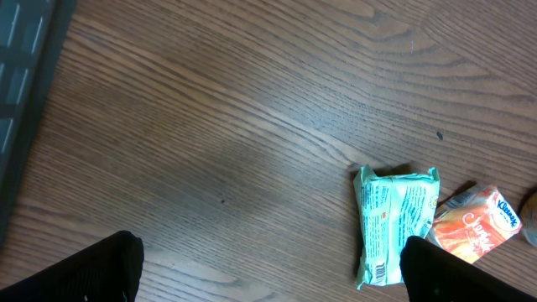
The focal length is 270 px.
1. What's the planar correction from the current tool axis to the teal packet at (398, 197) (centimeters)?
Right 11.4cm, down 6.9cm
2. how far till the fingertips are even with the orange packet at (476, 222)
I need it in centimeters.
12.4cm
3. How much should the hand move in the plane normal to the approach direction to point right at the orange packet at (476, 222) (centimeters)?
Right 19.1cm, down 9.6cm
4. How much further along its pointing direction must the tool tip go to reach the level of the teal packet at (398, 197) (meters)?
0.126m
